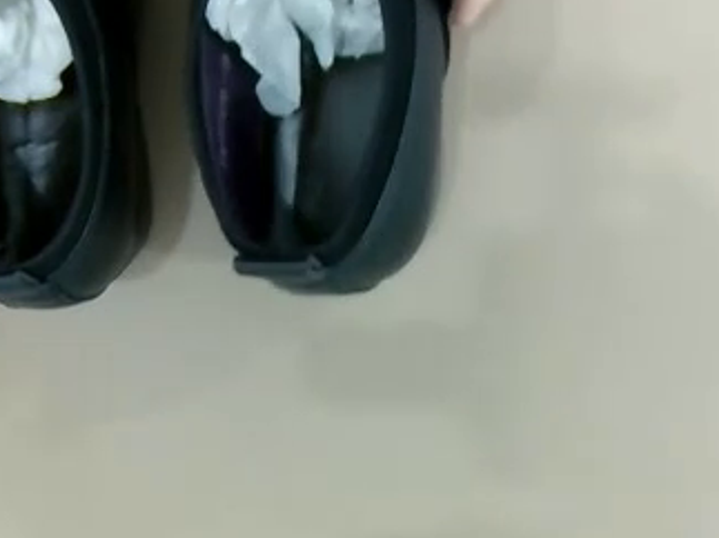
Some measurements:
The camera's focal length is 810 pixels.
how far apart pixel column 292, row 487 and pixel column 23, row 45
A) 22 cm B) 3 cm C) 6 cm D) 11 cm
A
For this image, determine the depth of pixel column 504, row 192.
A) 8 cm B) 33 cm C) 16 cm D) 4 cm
B
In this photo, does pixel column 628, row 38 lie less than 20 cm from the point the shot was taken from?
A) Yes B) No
B
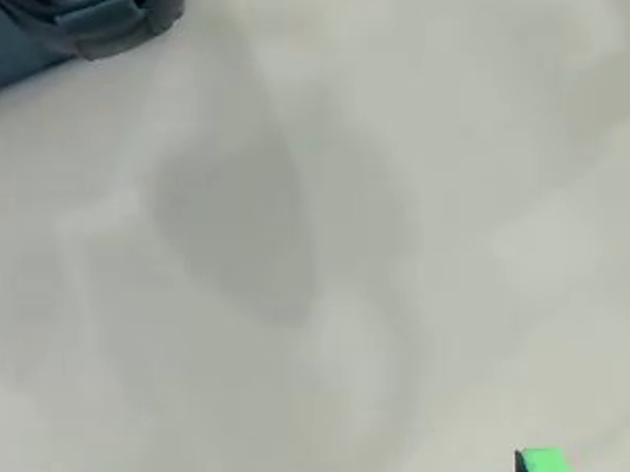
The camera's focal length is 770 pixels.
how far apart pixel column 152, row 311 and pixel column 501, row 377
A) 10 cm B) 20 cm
B
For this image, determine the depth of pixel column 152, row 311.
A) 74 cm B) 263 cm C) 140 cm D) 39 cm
D
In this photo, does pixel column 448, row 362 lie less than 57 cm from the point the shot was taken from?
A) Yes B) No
A
